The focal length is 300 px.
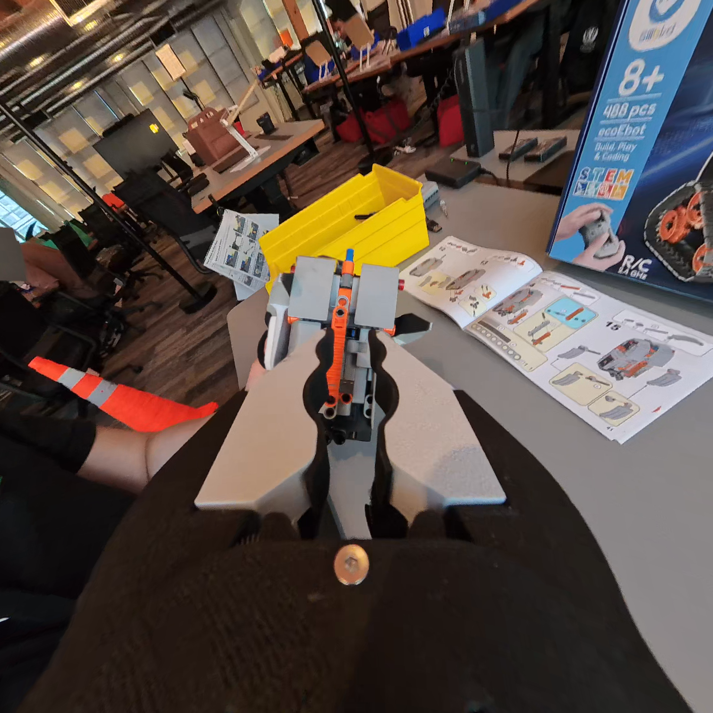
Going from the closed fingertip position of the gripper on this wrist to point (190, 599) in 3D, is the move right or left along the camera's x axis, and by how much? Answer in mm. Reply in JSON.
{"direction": "left", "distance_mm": 24}

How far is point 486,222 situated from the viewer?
0.49 meters

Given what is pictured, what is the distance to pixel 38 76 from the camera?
14.497 ft

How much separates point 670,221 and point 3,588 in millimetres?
578

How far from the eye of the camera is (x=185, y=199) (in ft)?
5.38

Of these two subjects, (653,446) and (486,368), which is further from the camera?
(486,368)

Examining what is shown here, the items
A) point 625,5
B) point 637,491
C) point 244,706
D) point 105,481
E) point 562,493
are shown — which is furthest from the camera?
point 105,481

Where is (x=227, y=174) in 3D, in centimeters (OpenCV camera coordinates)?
(-70.6, -99.9, 164.1)

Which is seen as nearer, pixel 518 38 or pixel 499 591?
pixel 499 591

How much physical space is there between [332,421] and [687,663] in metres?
0.23

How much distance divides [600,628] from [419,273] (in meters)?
0.47

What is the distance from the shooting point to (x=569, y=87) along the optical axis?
6.438 ft

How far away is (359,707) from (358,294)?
0.545ft

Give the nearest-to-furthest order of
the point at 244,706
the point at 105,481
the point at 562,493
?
the point at 244,706 < the point at 562,493 < the point at 105,481

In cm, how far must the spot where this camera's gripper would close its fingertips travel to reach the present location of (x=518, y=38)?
263.2

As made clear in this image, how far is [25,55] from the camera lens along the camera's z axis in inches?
162.11

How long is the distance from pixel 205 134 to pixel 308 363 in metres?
2.88

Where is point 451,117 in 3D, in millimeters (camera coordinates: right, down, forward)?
(759, -1909, 2394)

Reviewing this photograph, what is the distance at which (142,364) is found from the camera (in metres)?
2.51

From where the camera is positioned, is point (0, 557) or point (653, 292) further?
point (653, 292)

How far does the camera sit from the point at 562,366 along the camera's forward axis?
289 millimetres

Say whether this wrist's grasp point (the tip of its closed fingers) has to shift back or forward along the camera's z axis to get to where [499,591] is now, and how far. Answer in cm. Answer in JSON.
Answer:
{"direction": "back", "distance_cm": 10.6}

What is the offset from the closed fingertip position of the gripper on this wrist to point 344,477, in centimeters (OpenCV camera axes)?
(-1.2, 14.1, 16.3)

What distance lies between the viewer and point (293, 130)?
63.79 inches

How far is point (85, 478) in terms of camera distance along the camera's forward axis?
0.32 m

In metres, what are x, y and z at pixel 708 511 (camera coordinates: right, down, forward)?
(0.227, 0.100, 0.193)

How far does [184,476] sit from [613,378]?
1.081 ft
